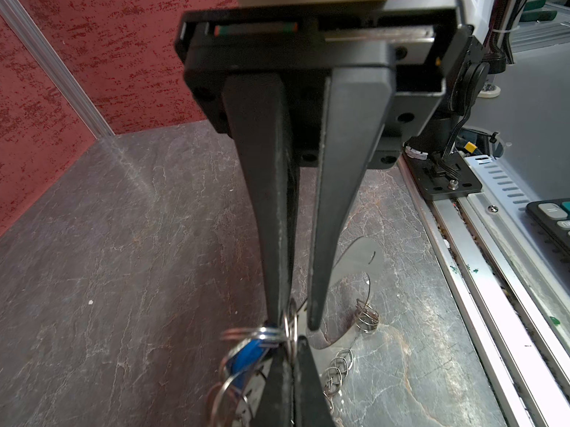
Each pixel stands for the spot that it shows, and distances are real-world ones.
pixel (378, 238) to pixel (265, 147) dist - 249 mm
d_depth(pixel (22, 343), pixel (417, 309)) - 69 mm
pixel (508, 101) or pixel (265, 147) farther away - pixel (508, 101)
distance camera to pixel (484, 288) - 236 mm
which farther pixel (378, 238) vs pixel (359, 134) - pixel (378, 238)
